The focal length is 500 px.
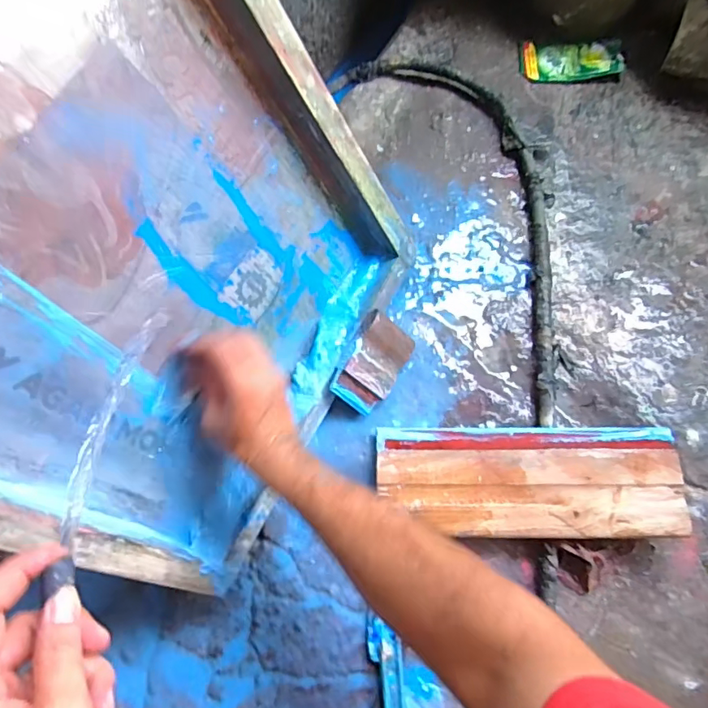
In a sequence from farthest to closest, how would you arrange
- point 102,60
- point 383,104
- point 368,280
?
1. point 383,104
2. point 368,280
3. point 102,60

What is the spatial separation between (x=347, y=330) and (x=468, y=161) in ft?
1.112

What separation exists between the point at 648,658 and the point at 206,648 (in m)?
0.474

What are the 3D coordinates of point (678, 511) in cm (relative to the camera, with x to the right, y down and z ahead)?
(34.3, 16.7, 53.4)

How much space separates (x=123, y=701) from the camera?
53.1 cm

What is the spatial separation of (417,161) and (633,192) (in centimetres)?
30.9

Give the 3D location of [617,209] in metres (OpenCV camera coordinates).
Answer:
(0.368, -0.202, 0.705)

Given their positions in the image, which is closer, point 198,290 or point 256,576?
point 198,290

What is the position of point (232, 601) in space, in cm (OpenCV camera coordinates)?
(-13.3, 27.1, 55.4)

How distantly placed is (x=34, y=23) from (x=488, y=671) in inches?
19.62

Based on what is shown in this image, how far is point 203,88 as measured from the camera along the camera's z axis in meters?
0.421

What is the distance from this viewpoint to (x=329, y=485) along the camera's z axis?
422 millimetres

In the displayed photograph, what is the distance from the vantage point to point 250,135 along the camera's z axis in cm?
46.5

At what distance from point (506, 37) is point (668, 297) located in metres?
0.494

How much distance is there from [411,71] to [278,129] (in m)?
0.427

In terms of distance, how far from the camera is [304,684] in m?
0.528

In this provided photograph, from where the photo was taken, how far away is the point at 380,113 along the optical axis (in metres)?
0.785

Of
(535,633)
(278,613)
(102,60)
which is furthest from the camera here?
(278,613)

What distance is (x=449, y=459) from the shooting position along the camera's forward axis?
0.556 metres

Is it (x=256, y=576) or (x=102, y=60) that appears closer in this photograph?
(x=102, y=60)

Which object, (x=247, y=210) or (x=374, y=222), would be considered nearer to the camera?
(x=247, y=210)

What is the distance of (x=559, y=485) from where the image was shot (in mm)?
549

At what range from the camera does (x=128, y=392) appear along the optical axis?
17.36 inches
